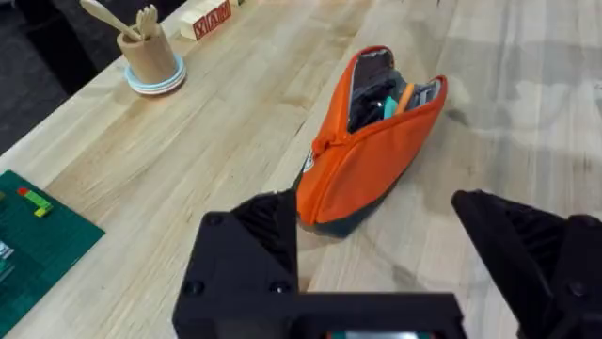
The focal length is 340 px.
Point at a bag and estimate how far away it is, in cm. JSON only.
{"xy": [367, 160], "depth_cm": 32.1}
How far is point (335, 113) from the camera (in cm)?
33.0
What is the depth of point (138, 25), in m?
0.401
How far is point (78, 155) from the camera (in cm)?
41.8
